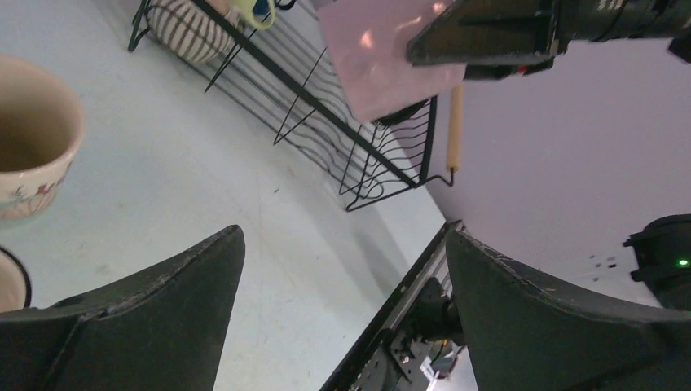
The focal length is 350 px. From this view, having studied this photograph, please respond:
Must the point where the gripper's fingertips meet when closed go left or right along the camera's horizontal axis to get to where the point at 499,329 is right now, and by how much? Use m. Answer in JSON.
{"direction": "right", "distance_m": 0.044}

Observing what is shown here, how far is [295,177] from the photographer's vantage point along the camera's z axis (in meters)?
0.552

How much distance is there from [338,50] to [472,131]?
0.583 meters

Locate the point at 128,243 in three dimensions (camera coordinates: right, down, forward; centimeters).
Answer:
(-23.1, 4.9, 36.6)

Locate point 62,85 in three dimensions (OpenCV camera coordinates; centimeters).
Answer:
(-20.9, -8.2, 25.4)

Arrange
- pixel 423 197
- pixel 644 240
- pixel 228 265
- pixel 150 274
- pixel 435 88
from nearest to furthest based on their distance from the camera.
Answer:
1. pixel 150 274
2. pixel 228 265
3. pixel 435 88
4. pixel 644 240
5. pixel 423 197

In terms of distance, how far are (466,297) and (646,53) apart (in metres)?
0.643

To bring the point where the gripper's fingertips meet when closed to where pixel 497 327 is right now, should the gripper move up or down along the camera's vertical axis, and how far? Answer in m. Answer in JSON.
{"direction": "down", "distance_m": 0.020}

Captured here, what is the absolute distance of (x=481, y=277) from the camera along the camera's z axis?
110mm

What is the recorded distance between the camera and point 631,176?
0.618 metres

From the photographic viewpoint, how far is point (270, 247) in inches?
18.79

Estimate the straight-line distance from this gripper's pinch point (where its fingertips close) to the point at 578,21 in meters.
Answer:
0.206

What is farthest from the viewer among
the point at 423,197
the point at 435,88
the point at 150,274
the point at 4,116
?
the point at 423,197

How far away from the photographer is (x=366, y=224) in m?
0.623

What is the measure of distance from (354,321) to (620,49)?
0.599m

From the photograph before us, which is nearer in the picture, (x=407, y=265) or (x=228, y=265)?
(x=228, y=265)

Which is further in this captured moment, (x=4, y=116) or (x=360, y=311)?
(x=360, y=311)

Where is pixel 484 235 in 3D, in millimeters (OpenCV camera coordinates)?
(324, 92, 827)

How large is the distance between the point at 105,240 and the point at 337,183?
351mm

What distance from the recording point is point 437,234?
77.0 centimetres

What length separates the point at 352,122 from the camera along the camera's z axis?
0.688m

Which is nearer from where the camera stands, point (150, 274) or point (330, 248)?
point (150, 274)

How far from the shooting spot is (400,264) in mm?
645

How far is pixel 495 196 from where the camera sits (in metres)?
0.772

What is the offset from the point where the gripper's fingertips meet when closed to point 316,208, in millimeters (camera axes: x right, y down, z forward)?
(-47, 0, 409)

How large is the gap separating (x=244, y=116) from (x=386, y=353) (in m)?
0.422

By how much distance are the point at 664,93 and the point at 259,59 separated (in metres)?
0.618
